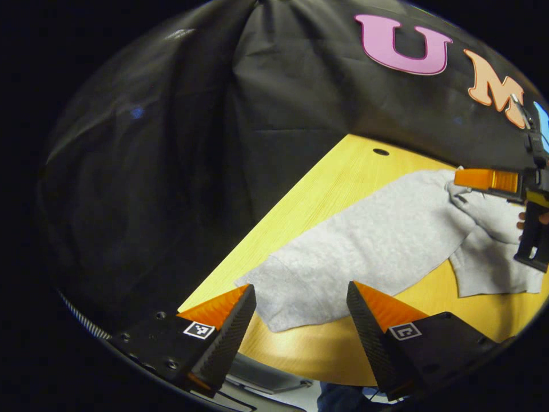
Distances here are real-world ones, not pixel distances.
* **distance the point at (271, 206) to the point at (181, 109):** 0.610 metres
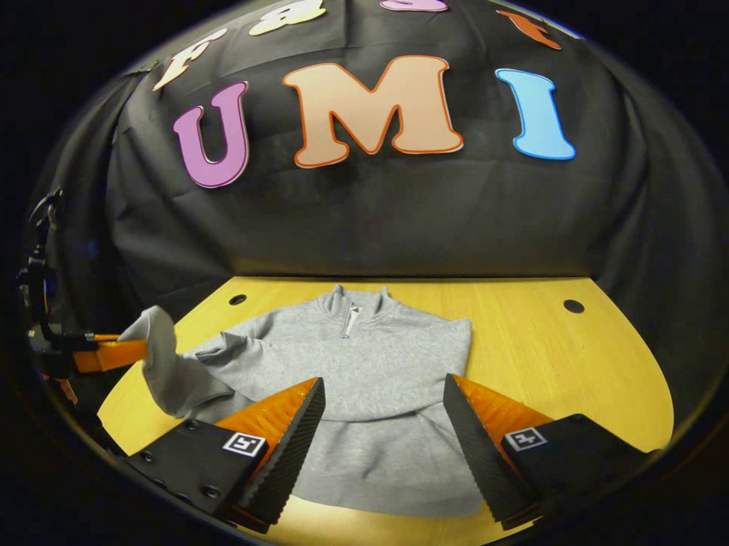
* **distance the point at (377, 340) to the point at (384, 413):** 0.149 metres
